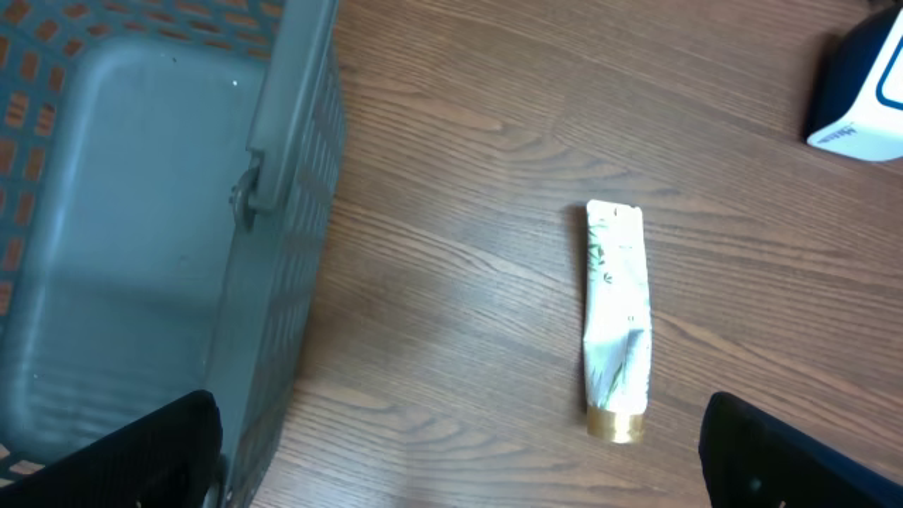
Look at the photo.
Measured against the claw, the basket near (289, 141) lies left.
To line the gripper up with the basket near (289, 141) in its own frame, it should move 5.2 cm to the left and 4.0 cm up.
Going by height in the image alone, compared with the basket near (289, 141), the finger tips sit lower.
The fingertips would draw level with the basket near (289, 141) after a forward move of 7.8 cm.
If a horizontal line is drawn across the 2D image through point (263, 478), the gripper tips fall above it.
